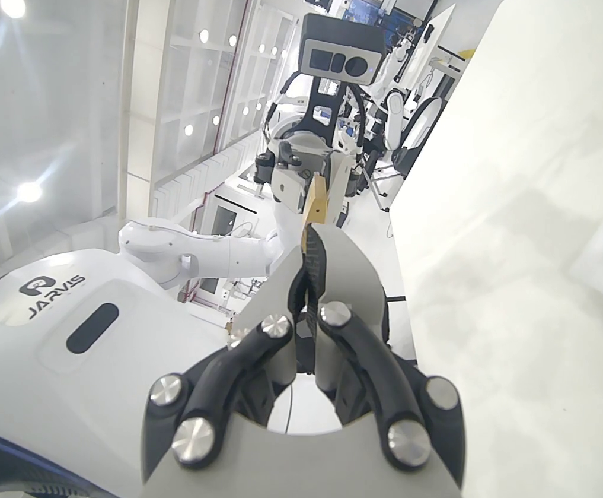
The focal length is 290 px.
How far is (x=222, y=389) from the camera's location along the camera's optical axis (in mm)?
65

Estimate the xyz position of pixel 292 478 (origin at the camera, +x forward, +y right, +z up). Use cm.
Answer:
(5.3, -0.2, -4.5)

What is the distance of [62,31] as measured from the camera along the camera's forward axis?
251.6cm

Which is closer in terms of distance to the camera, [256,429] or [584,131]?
[256,429]

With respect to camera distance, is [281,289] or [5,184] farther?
[5,184]

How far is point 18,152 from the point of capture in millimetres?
2646

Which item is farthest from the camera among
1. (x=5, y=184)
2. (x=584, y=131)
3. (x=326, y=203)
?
(x=5, y=184)

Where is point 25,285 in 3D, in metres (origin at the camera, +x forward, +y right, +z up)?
(0.314, -0.317, -0.042)

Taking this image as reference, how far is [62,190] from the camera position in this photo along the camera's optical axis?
10.743 feet

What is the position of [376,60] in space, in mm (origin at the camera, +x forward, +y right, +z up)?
(218, 59, 147)

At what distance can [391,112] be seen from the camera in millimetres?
2588

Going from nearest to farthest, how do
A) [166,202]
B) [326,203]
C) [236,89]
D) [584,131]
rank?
[326,203]
[584,131]
[166,202]
[236,89]

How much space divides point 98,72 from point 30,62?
2.379ft

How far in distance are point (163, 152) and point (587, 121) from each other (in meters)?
5.050

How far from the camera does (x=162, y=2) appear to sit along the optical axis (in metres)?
3.015

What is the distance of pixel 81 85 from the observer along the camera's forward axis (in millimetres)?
2942

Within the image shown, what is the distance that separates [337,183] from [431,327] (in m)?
0.365

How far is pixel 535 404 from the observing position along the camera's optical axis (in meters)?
0.239

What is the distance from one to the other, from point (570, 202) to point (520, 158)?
13.7 cm

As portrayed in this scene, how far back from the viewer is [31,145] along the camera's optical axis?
2732 millimetres

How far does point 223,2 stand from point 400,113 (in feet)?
11.933

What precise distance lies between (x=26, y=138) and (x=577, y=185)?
3.968 meters
